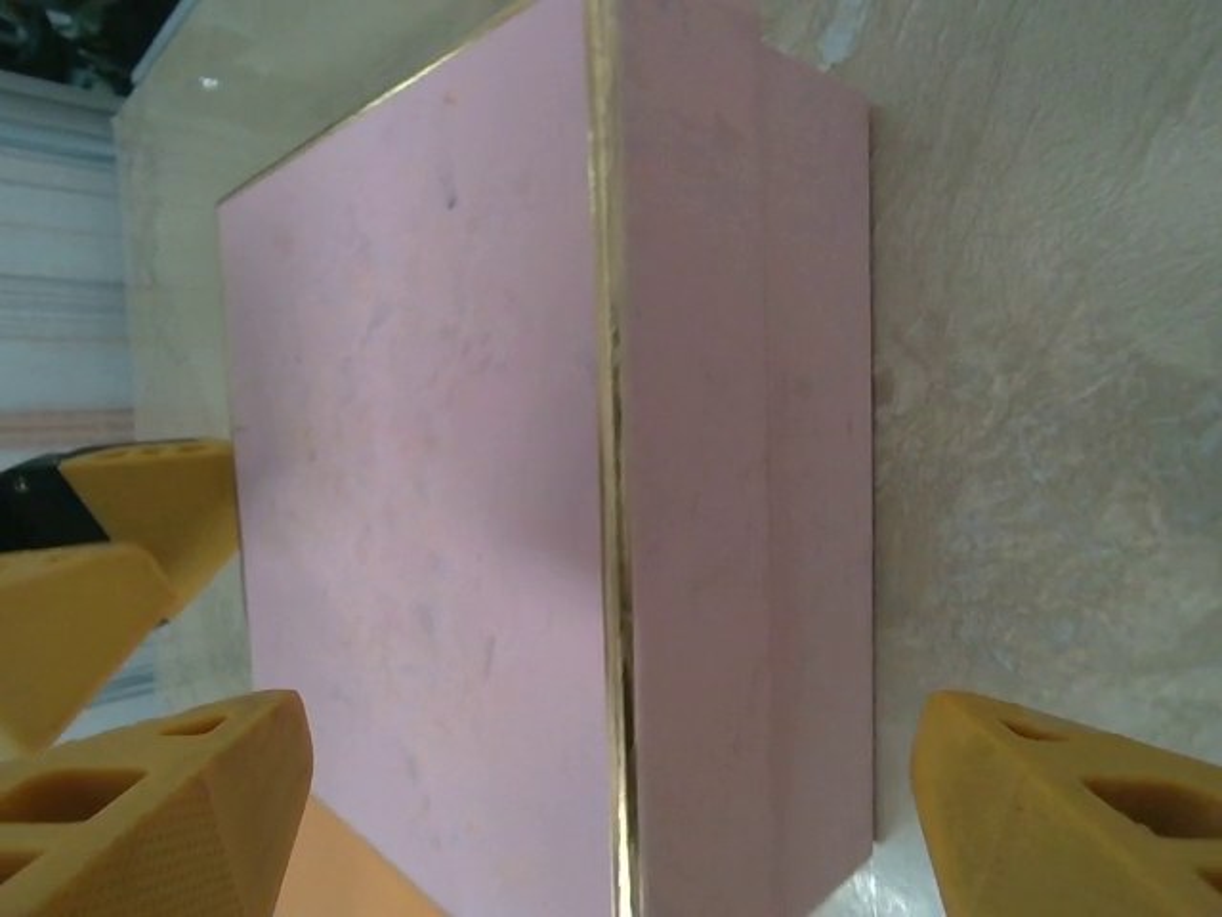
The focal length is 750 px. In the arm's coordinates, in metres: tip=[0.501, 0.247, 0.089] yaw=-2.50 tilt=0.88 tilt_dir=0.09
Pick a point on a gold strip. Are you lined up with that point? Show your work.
Gold strip: pixel (608, 42)
Where the gripper would land if lowered straight down: (665, 704)
Error right in the image ~ -0.001 m
Error up in the image ~ 0.084 m
Image right, in the arm's axes = (cos(yaw), sin(yaw)) = (cos(-2.50), sin(-2.50)) = (-0.801, -0.598)
Image up, in the arm's axes = (-sin(yaw), cos(yaw)) = (0.598, -0.801)
Move = error right * image right + error up * image up = -0.001 * (-0.801, -0.598) + 0.084 * (0.598, -0.801) = (0.051, -0.067) m
Target = tip + move = (0.501, 0.247) + (0.051, -0.067) = (0.552, 0.180) m
Length of the move = sqrt(0.051**2 + (-0.067)**2) = 0.084 m
Lined up (within 0.02 m)? 0.084 >= 0.02, so no
